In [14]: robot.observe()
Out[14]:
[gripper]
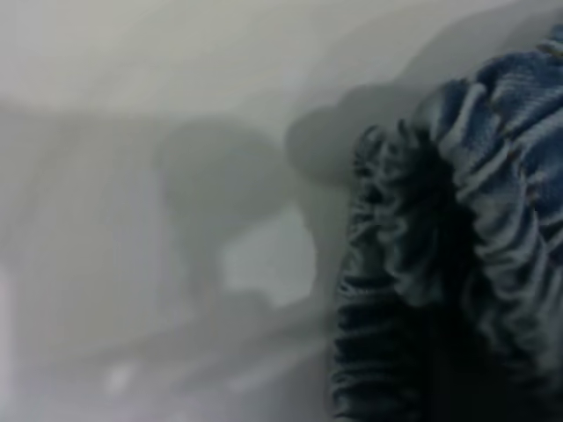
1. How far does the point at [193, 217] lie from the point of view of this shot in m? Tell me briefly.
Roughly 0.203 meters from the viewpoint.
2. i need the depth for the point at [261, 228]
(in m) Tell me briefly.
Depth: 0.204 meters.
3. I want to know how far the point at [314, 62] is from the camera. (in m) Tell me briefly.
About 0.197 meters.
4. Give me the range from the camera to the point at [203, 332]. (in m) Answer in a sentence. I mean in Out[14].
The point at [203, 332] sits about 0.202 meters away.
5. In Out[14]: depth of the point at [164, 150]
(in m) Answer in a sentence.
I'd estimate 0.200 meters.
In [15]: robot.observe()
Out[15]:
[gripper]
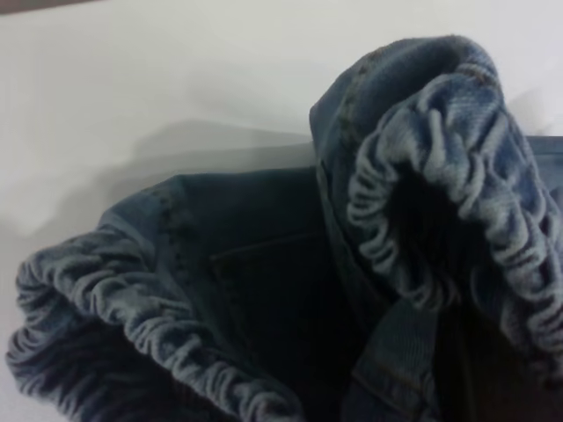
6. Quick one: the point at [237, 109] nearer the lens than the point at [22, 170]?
Nope.
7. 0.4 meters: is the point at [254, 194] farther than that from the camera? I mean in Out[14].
Nope.
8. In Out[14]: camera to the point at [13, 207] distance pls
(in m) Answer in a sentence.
It's roughly 0.187 meters from the lens.
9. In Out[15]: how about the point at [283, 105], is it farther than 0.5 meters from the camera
Nope.
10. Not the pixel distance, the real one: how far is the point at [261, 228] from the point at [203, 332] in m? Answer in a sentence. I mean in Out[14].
I'd say 0.045 meters.
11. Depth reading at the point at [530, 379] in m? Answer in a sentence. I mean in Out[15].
I'd estimate 0.096 meters.
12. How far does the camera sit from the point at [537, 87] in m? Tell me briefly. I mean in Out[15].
Close to 0.488 meters.
